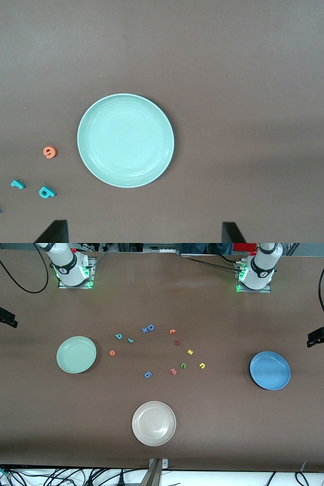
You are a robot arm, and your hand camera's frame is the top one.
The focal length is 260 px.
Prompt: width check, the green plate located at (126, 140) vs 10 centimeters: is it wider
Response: yes

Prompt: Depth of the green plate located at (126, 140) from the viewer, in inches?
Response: around 21.8 inches

